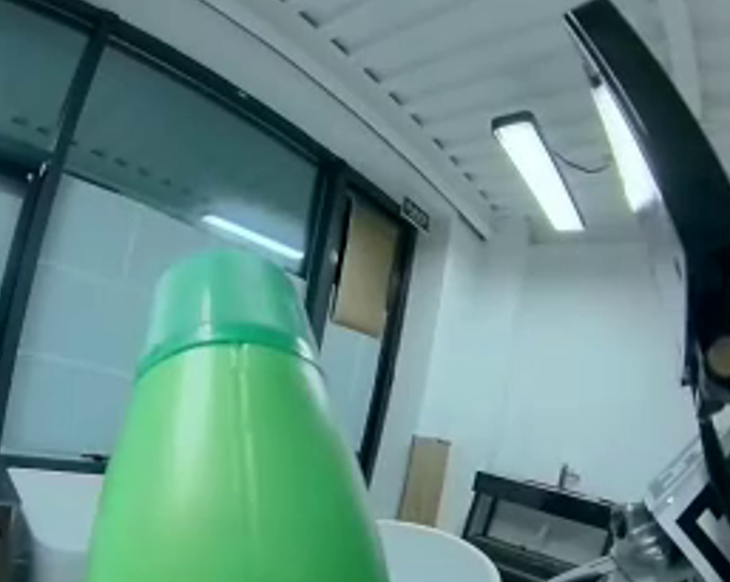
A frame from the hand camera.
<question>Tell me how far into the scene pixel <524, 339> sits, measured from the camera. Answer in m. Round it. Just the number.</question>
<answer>3.50</answer>
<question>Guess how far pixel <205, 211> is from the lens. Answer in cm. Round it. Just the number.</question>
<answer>210</answer>
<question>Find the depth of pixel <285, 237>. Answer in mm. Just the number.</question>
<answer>2542</answer>
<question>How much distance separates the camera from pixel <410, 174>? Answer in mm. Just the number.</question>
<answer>2959</answer>
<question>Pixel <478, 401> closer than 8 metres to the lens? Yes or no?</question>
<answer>Yes.</answer>
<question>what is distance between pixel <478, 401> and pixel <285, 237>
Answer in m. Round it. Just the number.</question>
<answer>1.98</answer>
